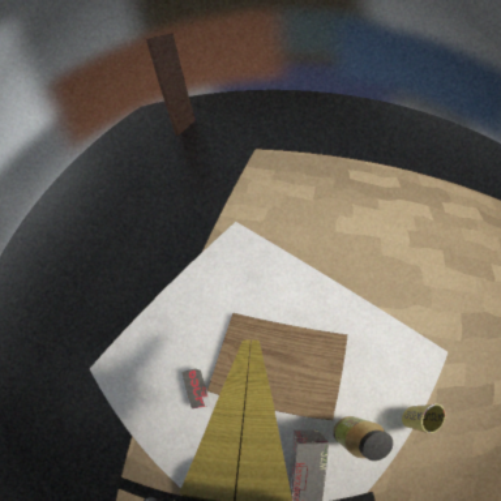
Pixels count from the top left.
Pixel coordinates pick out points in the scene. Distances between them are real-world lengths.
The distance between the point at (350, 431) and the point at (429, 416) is 13.7 cm.
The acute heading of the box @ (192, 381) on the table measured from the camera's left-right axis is 73 degrees.
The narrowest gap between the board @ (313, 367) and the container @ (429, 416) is 10.4 cm.
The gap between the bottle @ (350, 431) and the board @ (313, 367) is 0.9 cm.
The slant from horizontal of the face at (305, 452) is 0 degrees.
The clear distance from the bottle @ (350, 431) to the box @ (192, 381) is 16.6 cm.
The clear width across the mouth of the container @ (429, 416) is 3.5 cm.
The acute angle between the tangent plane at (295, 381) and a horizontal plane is 0 degrees.
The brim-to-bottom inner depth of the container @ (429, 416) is 5.3 cm.
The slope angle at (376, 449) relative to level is 0 degrees.
